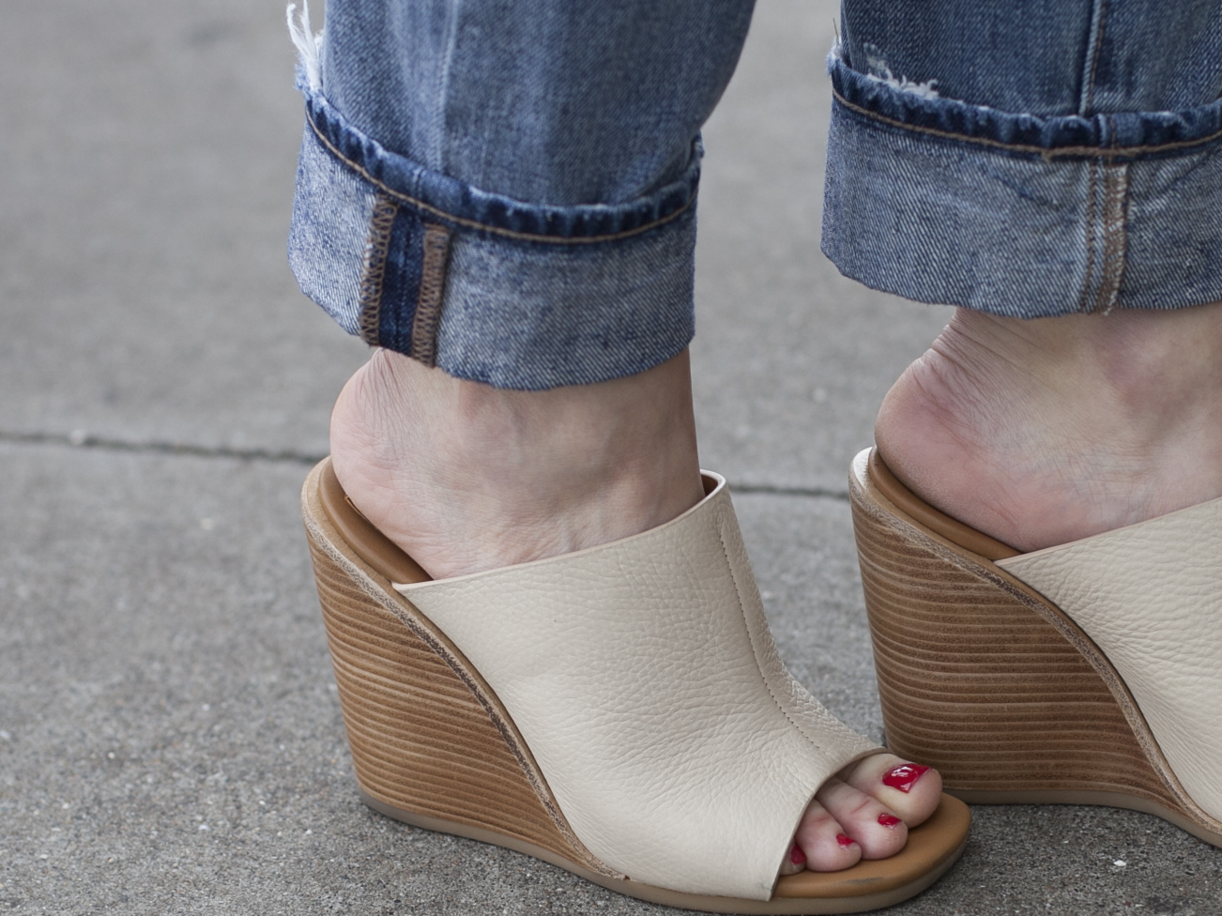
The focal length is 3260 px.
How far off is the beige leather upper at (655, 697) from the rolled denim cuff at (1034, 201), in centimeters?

approx 21.2 cm

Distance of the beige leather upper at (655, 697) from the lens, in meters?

It's roughly 1.116 m from the lens.

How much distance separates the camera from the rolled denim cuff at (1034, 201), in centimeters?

Maybe 107.9 cm.

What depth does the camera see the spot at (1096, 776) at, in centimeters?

Close to 117.8 cm.

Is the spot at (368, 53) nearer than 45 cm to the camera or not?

no

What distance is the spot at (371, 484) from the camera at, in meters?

Somewhere near 1.134 m.

